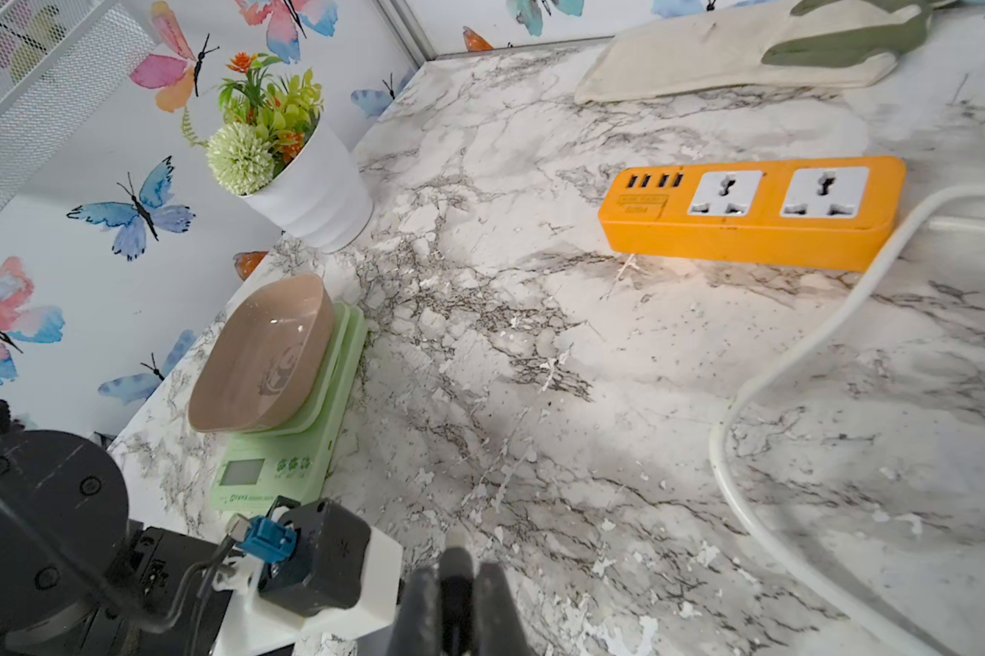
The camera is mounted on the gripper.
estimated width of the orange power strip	6 cm
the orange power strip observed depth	28 cm
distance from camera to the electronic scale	41 cm
